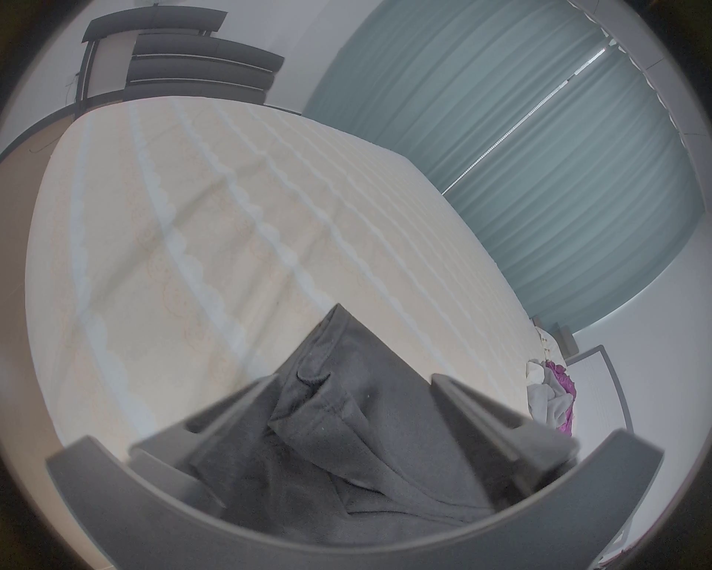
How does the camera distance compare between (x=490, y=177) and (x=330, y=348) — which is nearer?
(x=330, y=348)

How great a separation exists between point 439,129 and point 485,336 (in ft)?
4.921

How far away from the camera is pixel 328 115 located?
1.504 metres

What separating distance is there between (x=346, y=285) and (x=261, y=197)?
132mm

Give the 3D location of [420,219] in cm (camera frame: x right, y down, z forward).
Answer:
(16.7, -16.7, 46.0)

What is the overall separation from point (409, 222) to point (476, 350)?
0.942 ft

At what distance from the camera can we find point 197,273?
111mm

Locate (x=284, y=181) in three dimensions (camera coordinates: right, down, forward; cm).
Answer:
(-9.2, -13.4, 22.2)

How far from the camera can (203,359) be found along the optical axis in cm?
9.1

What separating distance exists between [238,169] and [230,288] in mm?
159

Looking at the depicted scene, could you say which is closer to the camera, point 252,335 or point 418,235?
point 252,335

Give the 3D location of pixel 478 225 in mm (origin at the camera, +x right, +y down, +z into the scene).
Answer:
(931, -452, 1270)

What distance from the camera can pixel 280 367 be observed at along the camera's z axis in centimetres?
11.7

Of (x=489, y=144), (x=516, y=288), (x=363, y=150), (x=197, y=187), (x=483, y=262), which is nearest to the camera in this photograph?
(x=197, y=187)

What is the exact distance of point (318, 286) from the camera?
17.2 centimetres

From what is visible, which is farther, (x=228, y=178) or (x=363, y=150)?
(x=363, y=150)

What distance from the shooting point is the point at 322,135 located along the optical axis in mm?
419

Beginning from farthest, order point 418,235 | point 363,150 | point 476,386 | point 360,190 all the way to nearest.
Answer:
1. point 363,150
2. point 418,235
3. point 360,190
4. point 476,386

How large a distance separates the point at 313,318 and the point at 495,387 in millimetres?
360

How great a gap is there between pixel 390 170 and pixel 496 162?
1.063m

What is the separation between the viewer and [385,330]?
0.634 feet

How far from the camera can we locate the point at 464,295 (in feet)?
1.248

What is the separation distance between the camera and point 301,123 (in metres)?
0.395
